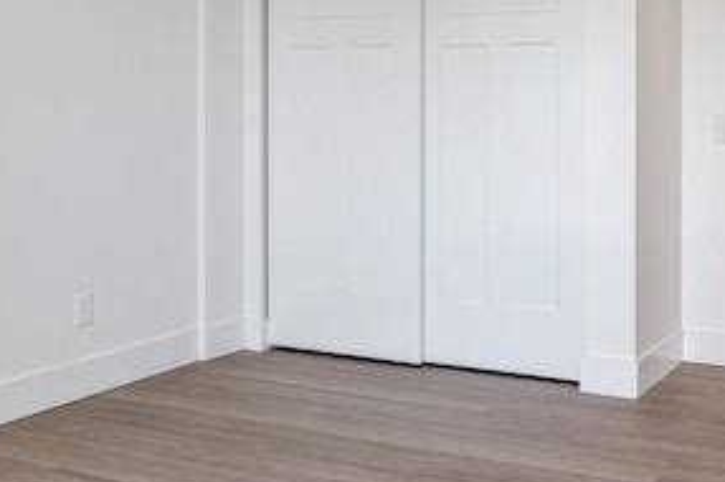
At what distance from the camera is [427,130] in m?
4.66

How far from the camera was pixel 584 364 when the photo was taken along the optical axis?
4.29 m

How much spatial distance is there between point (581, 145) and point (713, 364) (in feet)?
3.96

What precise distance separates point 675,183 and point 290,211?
1730 mm

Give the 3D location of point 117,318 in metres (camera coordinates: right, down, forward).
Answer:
(-0.97, 0.30, 4.40)

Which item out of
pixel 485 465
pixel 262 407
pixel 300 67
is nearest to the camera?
pixel 485 465

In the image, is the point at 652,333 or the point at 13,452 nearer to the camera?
the point at 13,452

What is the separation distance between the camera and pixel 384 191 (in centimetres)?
476

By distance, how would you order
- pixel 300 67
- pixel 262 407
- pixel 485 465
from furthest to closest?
pixel 300 67 → pixel 262 407 → pixel 485 465

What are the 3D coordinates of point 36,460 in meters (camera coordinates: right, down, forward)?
(-1.02, 0.68, 3.52)

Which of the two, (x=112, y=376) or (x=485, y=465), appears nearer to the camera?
(x=485, y=465)

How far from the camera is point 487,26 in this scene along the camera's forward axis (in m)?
4.47

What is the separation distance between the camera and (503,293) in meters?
4.55

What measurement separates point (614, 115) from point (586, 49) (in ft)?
0.93

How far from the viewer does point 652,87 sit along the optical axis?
169 inches

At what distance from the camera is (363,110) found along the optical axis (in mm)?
4767

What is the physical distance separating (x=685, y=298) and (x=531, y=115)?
43.8 inches

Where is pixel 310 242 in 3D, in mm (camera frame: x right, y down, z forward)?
(-235, 2, 4975)

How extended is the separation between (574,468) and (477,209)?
1443 millimetres

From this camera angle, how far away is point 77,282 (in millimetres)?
4192

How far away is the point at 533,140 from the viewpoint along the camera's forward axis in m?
4.42

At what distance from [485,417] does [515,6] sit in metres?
1.67

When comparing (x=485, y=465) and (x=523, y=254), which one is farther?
(x=523, y=254)
